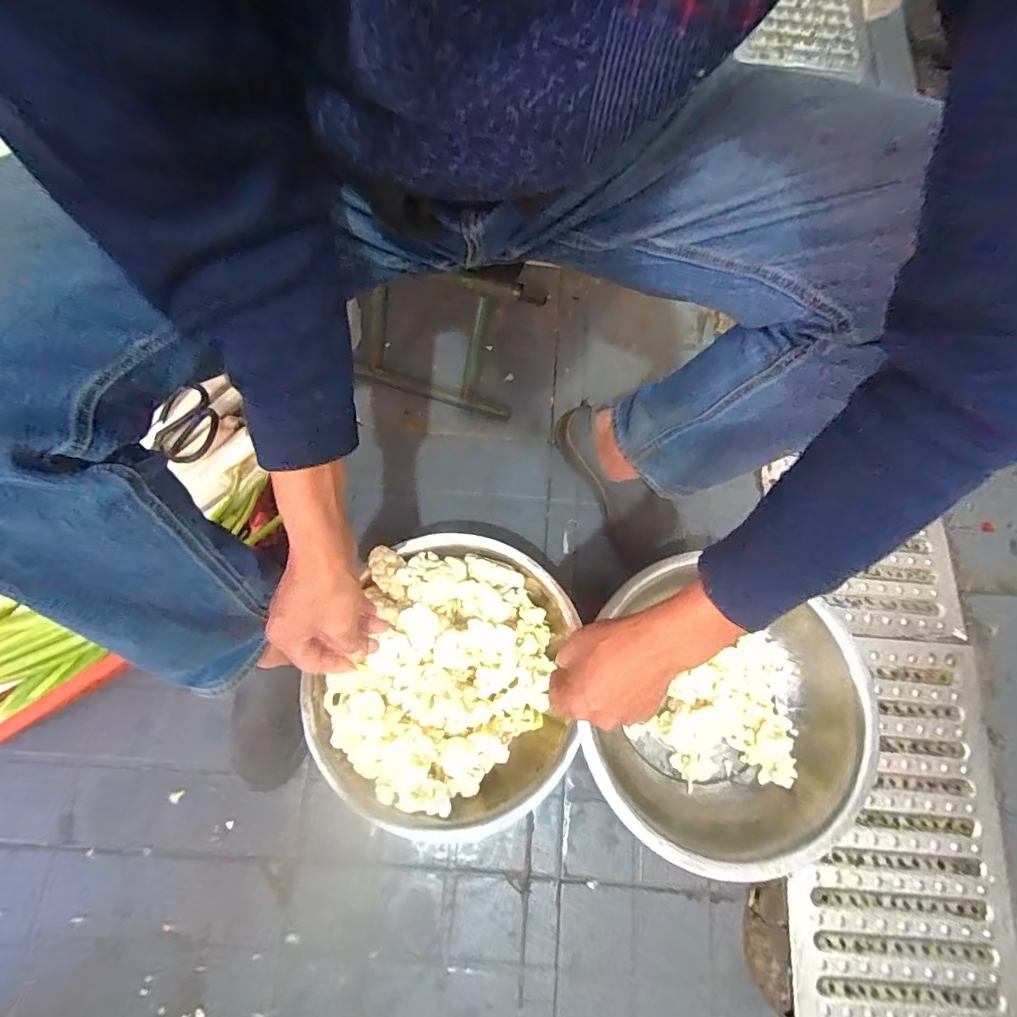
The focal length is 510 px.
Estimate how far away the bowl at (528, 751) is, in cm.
62.7
